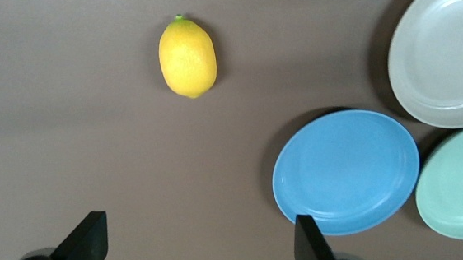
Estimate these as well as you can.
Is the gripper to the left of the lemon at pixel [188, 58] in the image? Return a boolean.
False

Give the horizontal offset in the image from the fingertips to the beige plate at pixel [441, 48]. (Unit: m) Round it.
Right 0.28 m.

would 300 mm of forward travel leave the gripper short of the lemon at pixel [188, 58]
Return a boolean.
False

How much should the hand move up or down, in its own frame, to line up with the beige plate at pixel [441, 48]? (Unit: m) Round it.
Up 0.12 m.

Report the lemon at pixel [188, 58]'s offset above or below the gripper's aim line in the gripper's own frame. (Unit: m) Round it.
Up 0.10 m.

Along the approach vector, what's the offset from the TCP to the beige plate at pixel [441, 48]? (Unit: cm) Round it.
23 cm.

